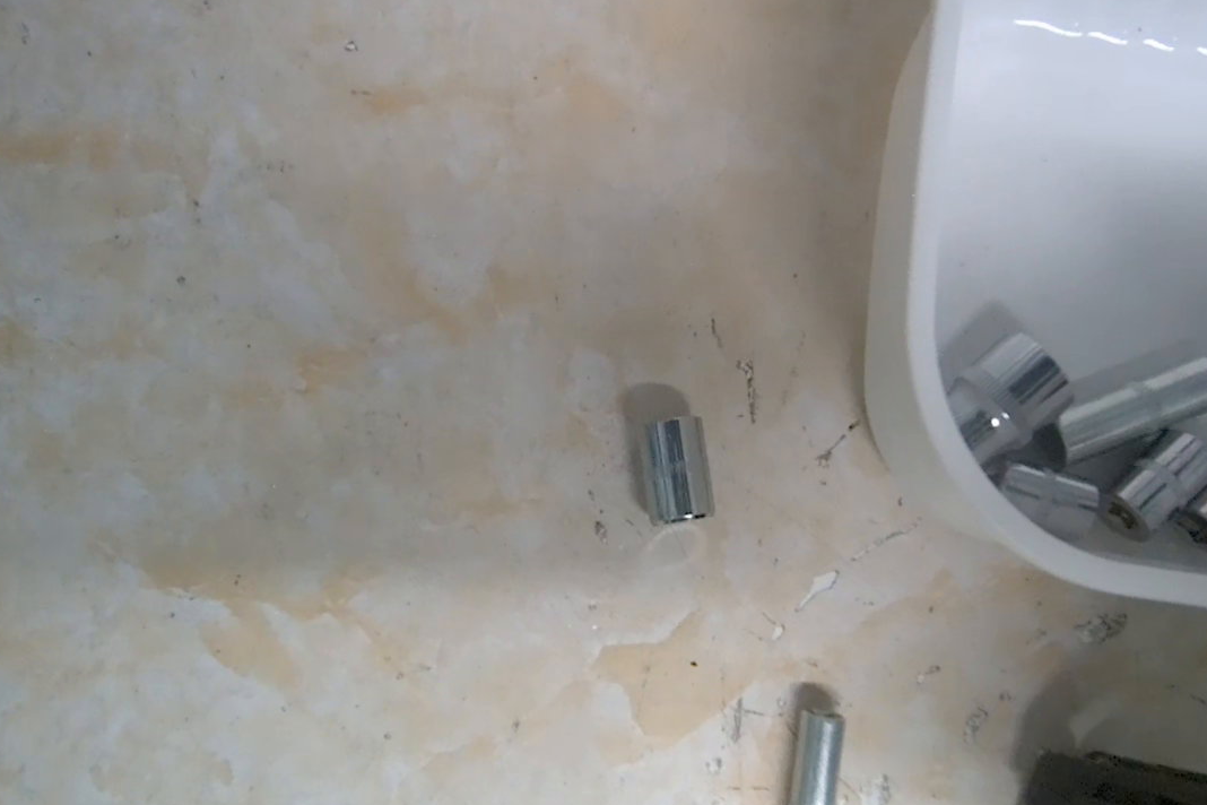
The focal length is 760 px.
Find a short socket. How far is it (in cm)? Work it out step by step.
Location: (1177, 467)
Edge pixels: (1115, 529), (1204, 440)
Size in the image = sqrt((1204 - 1115)**2 + (529 - 440)**2) = 126 px
Real size ~ 3.3 cm
Depth = focal length * real size / size in the image = 760 * 3.3 / 126 = 19.9 cm
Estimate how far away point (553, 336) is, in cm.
21.1
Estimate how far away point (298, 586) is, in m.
0.204
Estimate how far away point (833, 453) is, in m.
0.213
